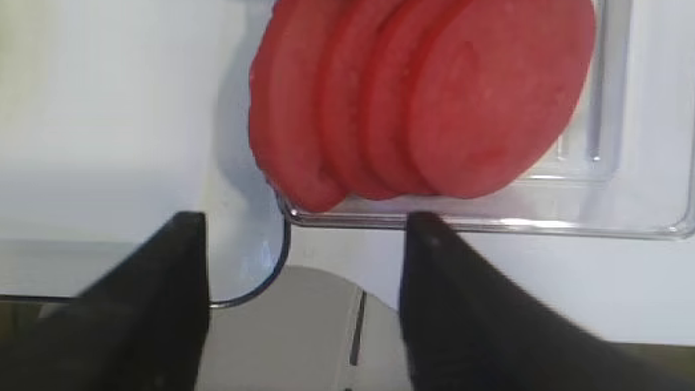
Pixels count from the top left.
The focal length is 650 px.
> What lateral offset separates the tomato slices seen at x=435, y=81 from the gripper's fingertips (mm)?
Right 40 mm
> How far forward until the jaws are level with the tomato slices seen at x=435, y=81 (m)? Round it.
0.08 m
